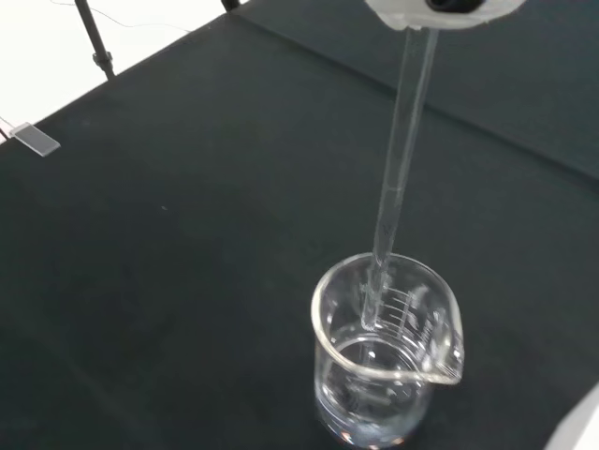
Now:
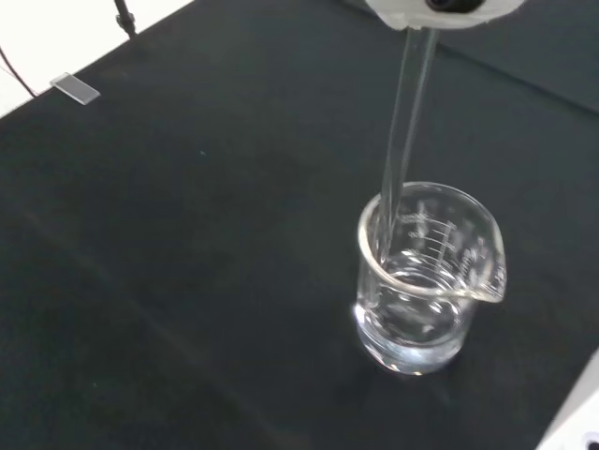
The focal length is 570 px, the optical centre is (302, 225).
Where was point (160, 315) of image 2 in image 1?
[109, 385]
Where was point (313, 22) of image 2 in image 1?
[281, 71]
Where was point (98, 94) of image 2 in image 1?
[58, 145]
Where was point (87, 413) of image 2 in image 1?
out of view
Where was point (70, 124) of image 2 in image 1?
[27, 176]
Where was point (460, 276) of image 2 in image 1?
[422, 343]
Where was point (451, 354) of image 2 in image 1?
[414, 428]
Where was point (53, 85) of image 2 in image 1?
[13, 136]
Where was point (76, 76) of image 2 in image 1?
[36, 126]
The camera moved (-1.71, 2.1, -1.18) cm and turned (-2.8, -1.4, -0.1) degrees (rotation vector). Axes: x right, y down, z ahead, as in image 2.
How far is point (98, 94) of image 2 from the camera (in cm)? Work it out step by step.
Match in image 1: (58, 145)
Lens distortion: small
Without the rotation = (58, 145) rotated by (2.8, 1.4, 0.1) degrees = (73, 117)
Disparity in x = 73 - 98 = -25 px
Pixels from centre = 73 - 302 = -229 px
Depth = (focal length · move right - pixels from centre · move ahead) / disparity = (570 · (-1.71) - (-229) · (-1.18)) / (-25) = (-974.7 - 270.22) / (-25) = -1244.92 / (-25) = 49.8 cm
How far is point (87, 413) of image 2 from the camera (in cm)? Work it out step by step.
Match in image 1: out of view, so can't triangulate
Depth ≈ 32.4 cm
